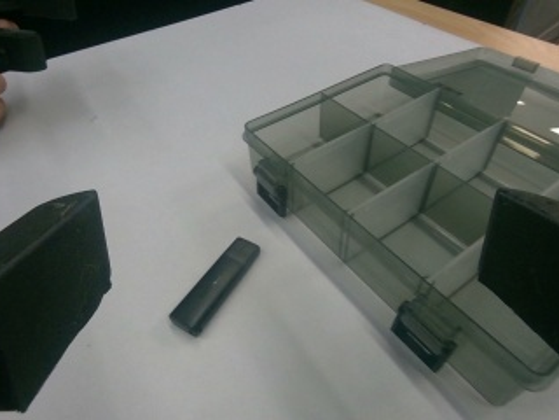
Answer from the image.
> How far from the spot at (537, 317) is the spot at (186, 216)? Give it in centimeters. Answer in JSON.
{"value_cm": 20.1}
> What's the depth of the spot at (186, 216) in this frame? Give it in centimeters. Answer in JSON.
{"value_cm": 24.5}
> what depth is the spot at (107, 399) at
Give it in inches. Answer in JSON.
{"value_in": 6.6}
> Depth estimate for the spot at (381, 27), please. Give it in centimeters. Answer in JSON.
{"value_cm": 43.3}
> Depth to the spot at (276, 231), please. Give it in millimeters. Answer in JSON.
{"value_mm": 233}
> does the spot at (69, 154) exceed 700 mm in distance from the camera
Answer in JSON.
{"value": false}
